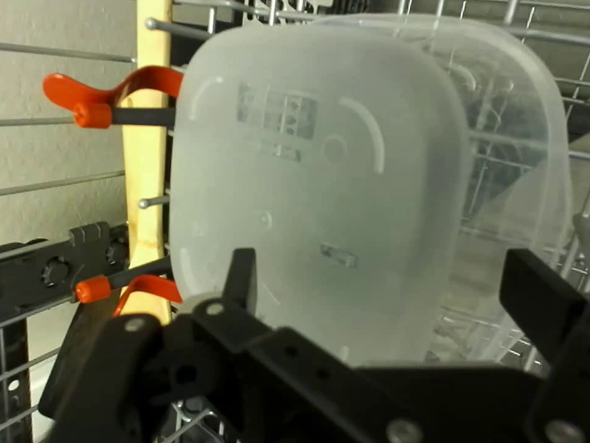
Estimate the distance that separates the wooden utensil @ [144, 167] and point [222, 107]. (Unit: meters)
0.147 metres

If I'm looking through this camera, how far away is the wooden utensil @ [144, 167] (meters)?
0.315 metres

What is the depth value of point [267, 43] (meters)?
0.175 metres

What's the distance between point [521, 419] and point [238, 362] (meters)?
0.056 metres

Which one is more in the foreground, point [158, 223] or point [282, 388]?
point [282, 388]

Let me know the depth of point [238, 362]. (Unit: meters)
0.097 metres

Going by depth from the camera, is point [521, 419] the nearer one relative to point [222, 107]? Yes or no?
yes

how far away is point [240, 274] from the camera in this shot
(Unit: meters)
0.136 metres

